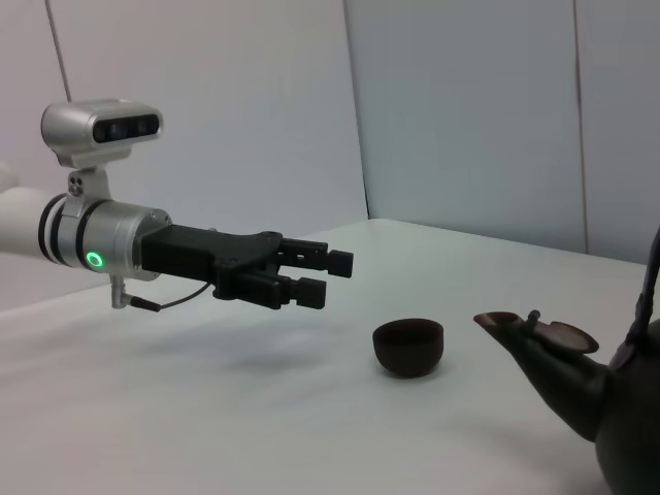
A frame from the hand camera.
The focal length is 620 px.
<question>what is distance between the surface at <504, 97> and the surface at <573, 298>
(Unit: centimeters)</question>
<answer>about 27.9 cm</answer>
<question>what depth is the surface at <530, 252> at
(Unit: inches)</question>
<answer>about 27.5 in</answer>
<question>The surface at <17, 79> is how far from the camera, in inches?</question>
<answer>about 27.6 in</answer>
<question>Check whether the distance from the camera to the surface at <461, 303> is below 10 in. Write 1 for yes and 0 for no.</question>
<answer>0</answer>
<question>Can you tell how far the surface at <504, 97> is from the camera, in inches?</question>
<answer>about 28.5 in</answer>
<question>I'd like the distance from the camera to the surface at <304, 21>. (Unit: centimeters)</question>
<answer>about 86.6 cm</answer>
